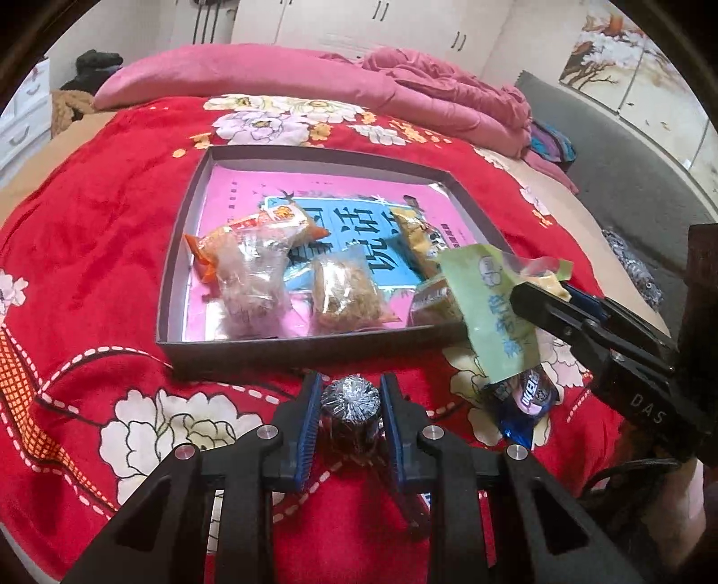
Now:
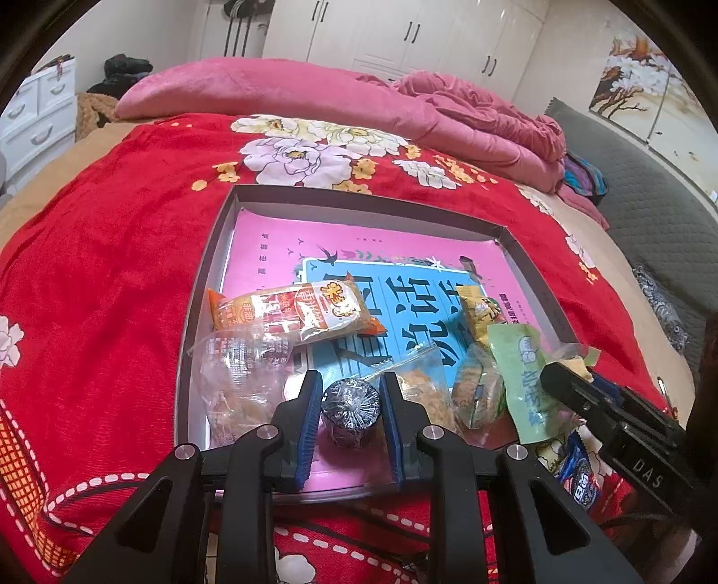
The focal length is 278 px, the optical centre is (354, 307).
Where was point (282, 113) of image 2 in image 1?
[250, 92]
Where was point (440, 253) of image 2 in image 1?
[385, 192]
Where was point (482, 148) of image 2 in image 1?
[440, 114]
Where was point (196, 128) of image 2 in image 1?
[172, 110]
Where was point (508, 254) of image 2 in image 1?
[451, 195]
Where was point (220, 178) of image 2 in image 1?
[196, 146]
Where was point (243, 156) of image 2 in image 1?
[215, 128]
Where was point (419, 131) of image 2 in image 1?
[378, 101]
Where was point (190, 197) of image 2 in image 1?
[171, 162]
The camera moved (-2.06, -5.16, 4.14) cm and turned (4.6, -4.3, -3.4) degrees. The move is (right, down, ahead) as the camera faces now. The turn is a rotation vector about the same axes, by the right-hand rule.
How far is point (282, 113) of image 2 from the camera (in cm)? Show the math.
Same point in image 1: (250, 92)
Lens distortion: too large to triangulate
Estimated depth ~ 43.4 cm
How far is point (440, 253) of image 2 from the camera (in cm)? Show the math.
Same point in image 1: (385, 192)
Lens distortion: too large to triangulate
Estimated depth ~ 26.6 cm
